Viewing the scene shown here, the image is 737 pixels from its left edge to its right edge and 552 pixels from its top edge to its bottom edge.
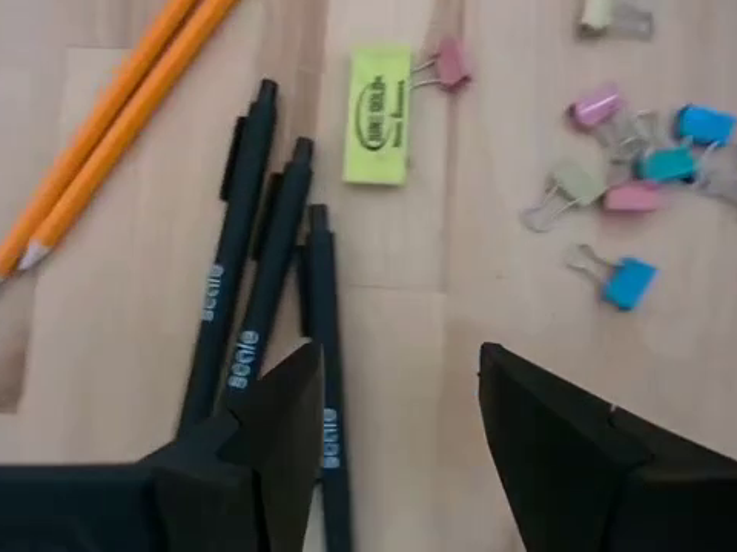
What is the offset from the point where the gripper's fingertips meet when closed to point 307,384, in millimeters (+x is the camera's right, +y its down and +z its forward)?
(-17, -1, -26)

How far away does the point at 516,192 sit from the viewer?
0.545ft

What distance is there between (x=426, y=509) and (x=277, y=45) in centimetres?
16.6

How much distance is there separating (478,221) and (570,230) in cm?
3.0

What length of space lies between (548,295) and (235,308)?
0.339ft

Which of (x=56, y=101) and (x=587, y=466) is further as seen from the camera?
(x=56, y=101)

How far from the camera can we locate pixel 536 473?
0.262 feet

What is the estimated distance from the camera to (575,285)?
0.16 meters

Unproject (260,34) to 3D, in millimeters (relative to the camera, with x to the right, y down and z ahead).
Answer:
(-39, -86, 176)

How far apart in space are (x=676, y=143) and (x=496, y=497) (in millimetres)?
128

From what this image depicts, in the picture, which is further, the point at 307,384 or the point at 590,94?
the point at 590,94

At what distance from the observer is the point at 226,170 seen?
16.9 centimetres

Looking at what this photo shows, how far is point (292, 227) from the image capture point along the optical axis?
0.529 feet

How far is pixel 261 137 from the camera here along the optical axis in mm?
165

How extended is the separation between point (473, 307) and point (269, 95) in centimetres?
9.8

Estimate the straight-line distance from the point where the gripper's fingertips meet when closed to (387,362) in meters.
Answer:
0.05

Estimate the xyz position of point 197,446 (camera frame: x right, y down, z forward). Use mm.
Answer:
(-21, 21, 61)

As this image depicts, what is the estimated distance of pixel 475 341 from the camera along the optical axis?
0.16 m

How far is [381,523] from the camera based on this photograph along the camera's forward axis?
158 mm

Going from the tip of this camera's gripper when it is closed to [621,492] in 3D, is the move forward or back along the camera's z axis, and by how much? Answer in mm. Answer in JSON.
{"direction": "back", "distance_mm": 50}

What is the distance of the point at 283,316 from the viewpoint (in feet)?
0.55

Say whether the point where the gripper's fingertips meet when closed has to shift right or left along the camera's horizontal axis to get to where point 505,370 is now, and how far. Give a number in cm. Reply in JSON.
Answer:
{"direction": "right", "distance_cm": 1.8}

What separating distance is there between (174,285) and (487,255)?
0.11 metres

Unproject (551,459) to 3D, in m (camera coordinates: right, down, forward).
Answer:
(0.027, 0.027, 0.075)

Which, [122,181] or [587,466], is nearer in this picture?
[587,466]
